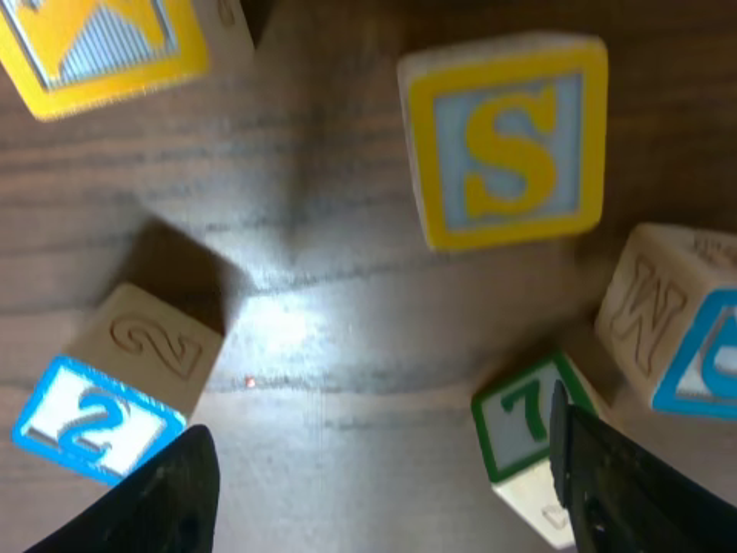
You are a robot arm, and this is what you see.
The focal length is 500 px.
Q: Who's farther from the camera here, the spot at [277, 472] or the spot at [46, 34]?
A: The spot at [277, 472]
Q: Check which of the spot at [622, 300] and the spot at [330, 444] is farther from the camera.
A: The spot at [330, 444]
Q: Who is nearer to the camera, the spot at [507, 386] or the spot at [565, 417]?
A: The spot at [565, 417]
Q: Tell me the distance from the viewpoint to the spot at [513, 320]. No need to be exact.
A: ~5 inches
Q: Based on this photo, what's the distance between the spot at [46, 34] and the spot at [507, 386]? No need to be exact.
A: ~5 inches
